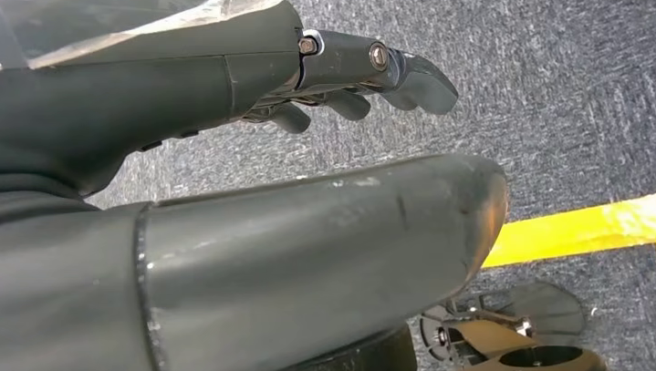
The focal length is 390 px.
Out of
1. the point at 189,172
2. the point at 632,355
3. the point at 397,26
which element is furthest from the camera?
the point at 189,172

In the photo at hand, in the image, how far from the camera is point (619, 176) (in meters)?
0.526

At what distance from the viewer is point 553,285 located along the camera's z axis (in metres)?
0.556

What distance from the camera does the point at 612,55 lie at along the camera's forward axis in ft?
1.807

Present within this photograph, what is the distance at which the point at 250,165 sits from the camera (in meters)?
0.968

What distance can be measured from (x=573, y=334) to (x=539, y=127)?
0.311 meters

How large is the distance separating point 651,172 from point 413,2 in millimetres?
509

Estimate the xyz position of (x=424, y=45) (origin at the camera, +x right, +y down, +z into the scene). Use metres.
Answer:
(0.184, -0.266, 0.738)

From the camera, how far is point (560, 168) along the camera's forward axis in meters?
0.572

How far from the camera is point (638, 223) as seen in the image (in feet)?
1.660

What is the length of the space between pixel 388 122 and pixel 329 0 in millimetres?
338

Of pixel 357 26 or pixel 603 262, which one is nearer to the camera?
pixel 603 262

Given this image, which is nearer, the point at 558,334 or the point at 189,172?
the point at 558,334

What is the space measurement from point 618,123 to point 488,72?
214 millimetres

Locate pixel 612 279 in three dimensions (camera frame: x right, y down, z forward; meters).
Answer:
(0.397, 0.131, 0.517)

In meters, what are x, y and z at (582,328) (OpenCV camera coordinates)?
(0.359, 0.202, 0.525)

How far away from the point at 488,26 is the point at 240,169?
63.2 centimetres

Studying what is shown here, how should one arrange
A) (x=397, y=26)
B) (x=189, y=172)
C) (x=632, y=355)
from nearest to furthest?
(x=632, y=355), (x=397, y=26), (x=189, y=172)

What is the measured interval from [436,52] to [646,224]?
438 mm

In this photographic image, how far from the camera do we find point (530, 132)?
0.604m

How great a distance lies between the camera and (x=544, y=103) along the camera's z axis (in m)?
0.597

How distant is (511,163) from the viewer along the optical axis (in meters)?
0.616

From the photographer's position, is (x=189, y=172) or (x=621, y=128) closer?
(x=621, y=128)
